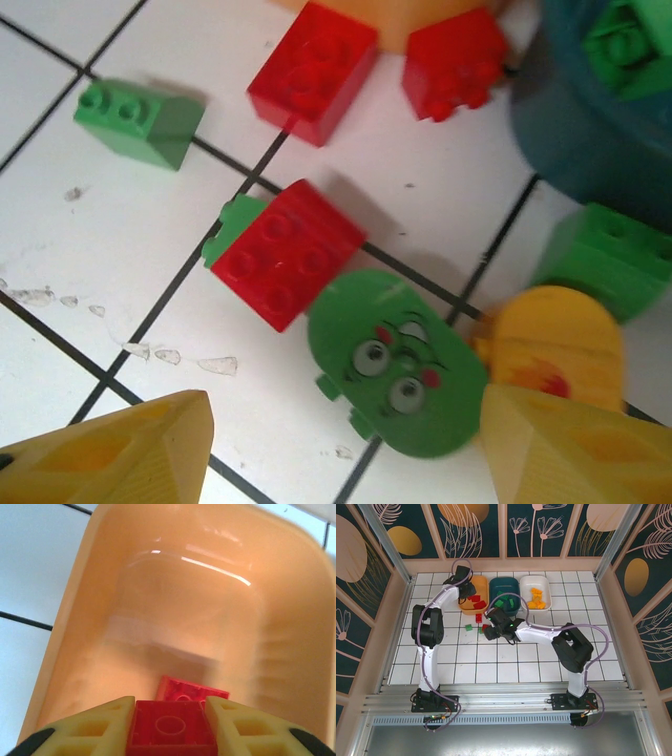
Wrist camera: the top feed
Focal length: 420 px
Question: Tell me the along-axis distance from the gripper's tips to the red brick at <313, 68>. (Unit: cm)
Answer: About 10.9 centimeters.

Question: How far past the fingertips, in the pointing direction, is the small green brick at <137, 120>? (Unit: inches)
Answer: Looks like 3.4 inches.

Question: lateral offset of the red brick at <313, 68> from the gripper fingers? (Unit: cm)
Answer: It comes to 1.1 centimeters left.

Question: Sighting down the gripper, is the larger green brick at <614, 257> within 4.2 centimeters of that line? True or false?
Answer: False.

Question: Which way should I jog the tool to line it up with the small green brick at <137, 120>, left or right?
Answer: Should be left.

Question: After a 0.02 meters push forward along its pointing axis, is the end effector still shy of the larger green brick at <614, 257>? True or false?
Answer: True.

